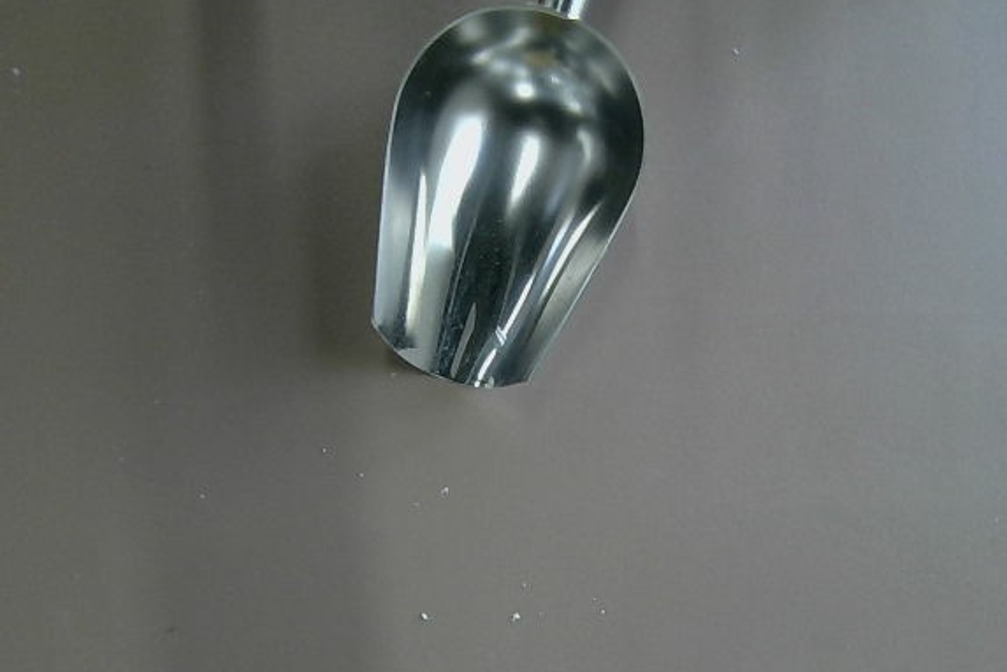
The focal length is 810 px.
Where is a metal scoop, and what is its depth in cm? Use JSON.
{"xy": [507, 197], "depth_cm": 31.9}
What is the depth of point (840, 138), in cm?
35.4
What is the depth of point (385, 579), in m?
0.35
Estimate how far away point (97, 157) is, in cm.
33.3
